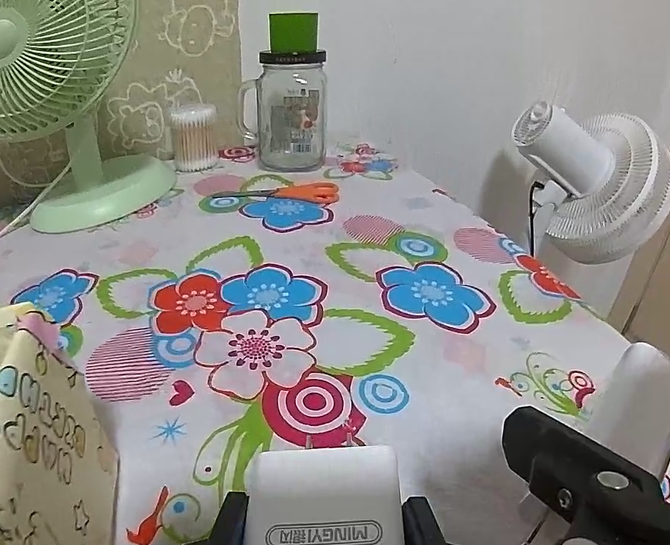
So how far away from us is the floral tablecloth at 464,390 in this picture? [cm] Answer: 23.9 cm
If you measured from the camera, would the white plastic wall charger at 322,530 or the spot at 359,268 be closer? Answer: The white plastic wall charger at 322,530
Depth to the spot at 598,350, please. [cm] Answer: 27.4 cm
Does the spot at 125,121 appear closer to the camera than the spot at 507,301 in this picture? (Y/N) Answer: N
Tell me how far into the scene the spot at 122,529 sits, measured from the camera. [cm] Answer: 15.8 cm
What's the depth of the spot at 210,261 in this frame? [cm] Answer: 34.6 cm
